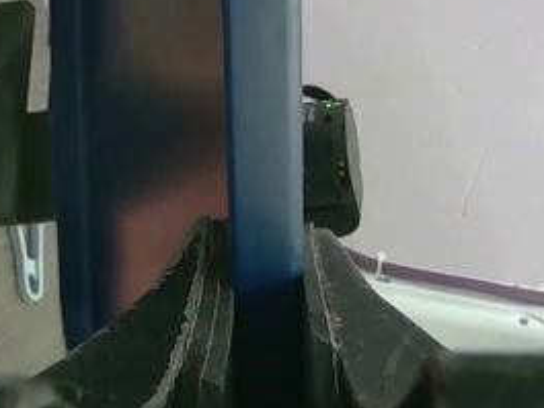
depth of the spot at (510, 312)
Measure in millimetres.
436 mm

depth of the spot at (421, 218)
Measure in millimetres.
808 mm

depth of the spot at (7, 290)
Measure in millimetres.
617 mm

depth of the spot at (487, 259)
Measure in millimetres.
800 mm

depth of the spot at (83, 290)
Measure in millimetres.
268 mm

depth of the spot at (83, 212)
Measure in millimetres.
266 mm

